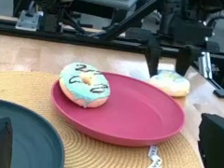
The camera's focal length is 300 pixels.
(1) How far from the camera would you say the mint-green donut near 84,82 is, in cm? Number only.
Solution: 44.9
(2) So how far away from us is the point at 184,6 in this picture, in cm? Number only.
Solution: 58.0
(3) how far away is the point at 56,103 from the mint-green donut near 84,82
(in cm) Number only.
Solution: 5.5
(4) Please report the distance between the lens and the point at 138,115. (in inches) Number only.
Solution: 18.6
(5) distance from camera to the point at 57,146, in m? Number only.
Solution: 0.336
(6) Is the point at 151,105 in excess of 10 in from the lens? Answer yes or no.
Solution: Yes.
